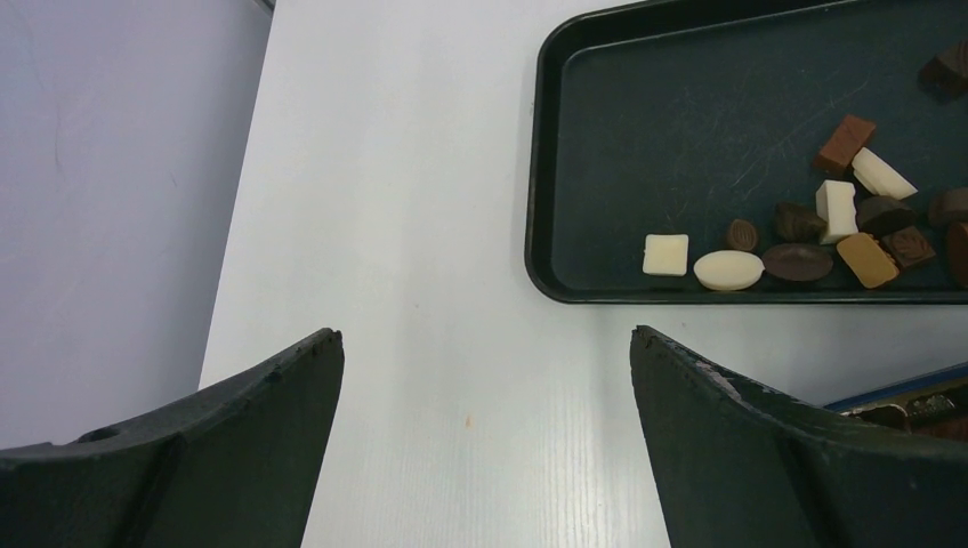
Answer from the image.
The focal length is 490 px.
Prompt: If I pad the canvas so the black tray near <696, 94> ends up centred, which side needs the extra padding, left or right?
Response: Right

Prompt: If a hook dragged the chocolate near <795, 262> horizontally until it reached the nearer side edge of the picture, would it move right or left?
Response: Right

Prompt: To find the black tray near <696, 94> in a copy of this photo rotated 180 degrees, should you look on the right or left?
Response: Left

